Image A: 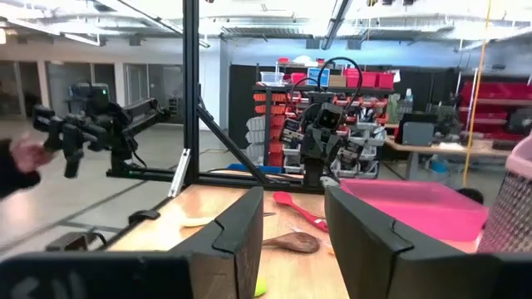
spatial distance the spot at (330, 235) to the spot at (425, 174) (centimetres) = 381.9
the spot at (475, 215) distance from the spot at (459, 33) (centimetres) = 496.1
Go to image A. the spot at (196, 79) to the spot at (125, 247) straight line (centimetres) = 45.6
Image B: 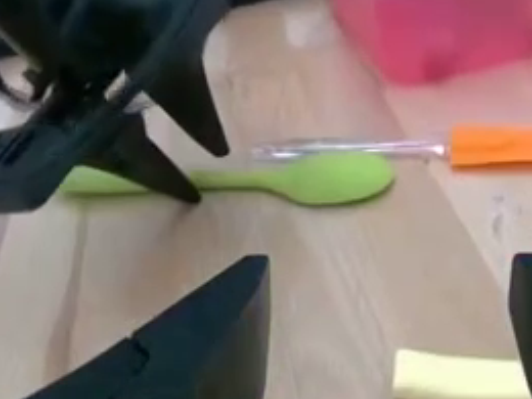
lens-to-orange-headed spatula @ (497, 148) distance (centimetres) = 34.2
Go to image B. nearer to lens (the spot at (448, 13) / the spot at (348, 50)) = spot at (448, 13)
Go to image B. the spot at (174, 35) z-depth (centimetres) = 27.2
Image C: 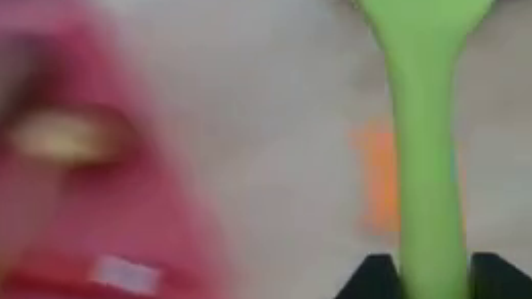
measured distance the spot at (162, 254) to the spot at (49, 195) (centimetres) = 7.6
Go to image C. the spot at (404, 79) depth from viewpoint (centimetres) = 12.3
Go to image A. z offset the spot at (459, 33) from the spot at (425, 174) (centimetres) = 84.5
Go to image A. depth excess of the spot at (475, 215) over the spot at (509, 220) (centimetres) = 20.1
